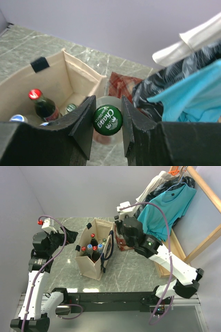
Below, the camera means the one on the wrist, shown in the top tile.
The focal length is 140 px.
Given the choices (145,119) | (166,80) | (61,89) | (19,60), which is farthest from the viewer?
(19,60)

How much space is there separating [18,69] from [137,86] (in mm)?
521

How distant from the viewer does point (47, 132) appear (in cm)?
4.7

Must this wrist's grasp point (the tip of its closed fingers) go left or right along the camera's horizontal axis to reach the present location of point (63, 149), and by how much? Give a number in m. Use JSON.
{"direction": "left", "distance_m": 0.017}

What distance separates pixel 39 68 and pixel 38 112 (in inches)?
4.53

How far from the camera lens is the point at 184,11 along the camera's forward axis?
469mm

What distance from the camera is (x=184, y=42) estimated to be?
326 millimetres

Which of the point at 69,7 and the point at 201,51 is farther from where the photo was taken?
the point at 69,7

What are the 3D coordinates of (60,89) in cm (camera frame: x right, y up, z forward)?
(-17.8, -2.5, 46.3)

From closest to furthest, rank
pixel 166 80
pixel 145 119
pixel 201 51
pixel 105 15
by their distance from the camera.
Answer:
pixel 145 119, pixel 201 51, pixel 166 80, pixel 105 15

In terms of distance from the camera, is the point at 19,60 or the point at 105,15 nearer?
the point at 105,15

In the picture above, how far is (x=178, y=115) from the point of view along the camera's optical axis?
363 mm

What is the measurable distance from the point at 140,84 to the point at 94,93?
21.0 cm

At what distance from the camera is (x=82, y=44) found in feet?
2.363

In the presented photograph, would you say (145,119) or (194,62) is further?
(194,62)

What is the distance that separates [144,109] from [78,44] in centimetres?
48.1

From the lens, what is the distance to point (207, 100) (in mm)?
477

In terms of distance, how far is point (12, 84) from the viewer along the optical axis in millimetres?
318

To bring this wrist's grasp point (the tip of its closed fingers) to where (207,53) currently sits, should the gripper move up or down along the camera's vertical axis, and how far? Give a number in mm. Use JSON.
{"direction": "up", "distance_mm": 77}

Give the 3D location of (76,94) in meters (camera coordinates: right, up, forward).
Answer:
(-0.151, -0.049, 0.565)

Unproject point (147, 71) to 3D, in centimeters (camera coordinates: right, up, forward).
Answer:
(18.0, 5.6, 70.7)

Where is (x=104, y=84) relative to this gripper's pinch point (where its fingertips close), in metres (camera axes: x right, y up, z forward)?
(-0.019, 0.012, 0.214)

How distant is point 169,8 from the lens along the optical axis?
475 millimetres

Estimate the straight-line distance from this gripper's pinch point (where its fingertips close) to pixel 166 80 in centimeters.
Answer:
26.4

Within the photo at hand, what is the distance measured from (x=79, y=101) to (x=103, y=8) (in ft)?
1.270

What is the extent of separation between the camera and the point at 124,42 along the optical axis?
64.3 centimetres

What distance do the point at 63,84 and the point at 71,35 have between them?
341 millimetres
